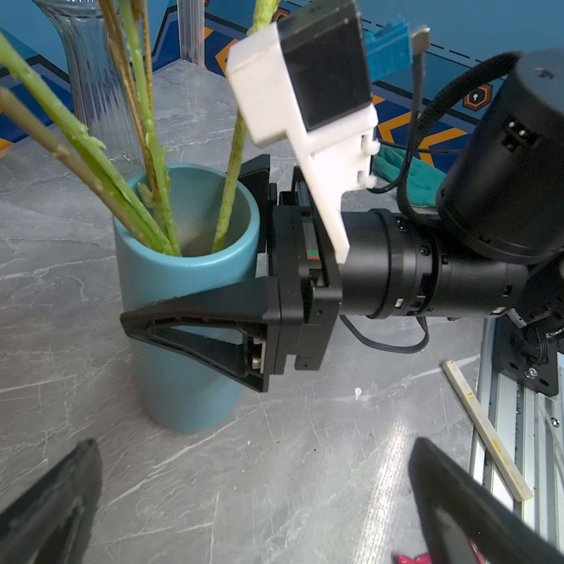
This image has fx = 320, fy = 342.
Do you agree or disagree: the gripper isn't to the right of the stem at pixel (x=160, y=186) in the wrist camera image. Disagree.
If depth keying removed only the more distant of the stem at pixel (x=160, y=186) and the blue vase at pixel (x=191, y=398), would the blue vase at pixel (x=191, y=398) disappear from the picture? Yes.
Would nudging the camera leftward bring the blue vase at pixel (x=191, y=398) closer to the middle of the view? Yes.
